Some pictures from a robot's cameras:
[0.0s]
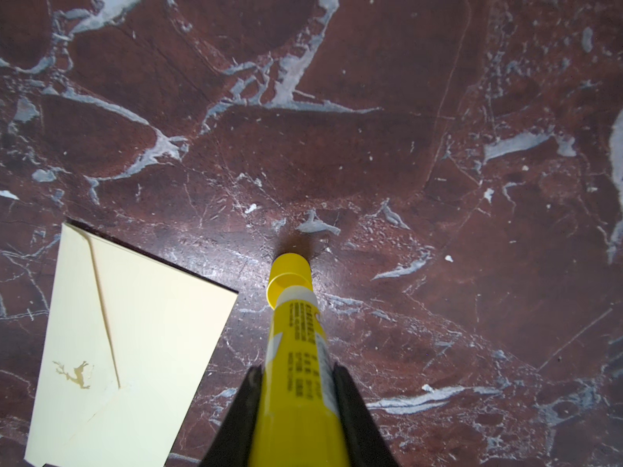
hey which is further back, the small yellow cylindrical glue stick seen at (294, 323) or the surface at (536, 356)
surface at (536, 356)

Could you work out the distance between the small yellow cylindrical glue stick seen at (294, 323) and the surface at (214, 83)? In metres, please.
0.115

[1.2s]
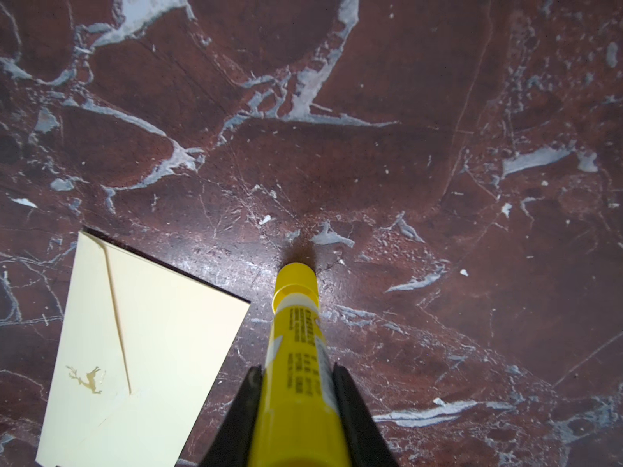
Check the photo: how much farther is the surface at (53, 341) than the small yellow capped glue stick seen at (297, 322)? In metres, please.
0.066

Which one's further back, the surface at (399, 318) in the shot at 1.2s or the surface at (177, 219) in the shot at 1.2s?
surface at (399, 318) in the shot at 1.2s

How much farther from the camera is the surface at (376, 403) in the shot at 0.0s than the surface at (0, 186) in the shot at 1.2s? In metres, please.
0.069

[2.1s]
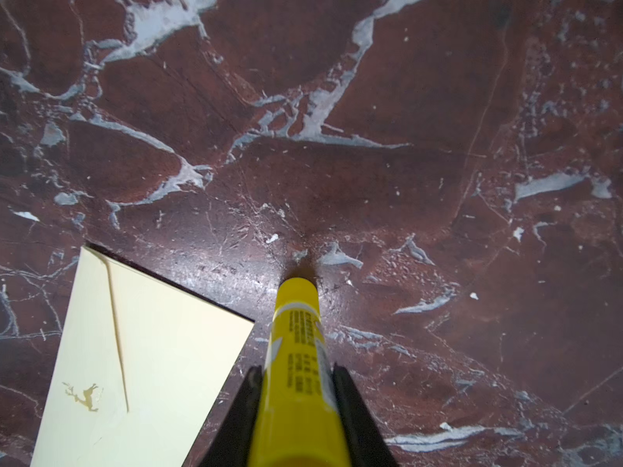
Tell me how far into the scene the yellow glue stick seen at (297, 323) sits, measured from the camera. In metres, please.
0.111

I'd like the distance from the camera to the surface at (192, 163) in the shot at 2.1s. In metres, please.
0.135

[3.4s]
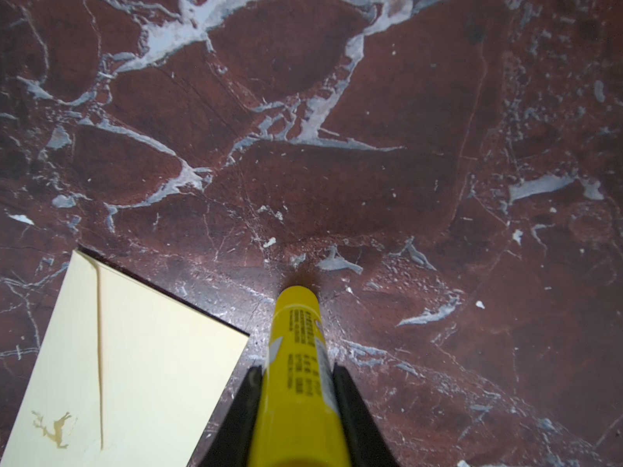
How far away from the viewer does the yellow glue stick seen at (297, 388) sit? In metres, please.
0.075

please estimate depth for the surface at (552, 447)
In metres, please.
0.175

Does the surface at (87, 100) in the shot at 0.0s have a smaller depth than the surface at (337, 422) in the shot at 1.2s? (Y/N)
N

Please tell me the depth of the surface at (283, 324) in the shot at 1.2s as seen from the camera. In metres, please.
0.111

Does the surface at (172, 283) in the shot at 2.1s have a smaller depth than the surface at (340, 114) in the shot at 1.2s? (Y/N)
N

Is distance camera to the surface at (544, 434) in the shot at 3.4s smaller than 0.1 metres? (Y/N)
N

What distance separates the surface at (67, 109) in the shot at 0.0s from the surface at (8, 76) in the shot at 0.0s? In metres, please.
0.029

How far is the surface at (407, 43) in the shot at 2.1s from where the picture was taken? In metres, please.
0.122

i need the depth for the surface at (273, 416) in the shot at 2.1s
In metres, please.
0.069

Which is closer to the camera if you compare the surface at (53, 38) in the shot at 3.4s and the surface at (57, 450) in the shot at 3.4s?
surface at (53, 38) in the shot at 3.4s

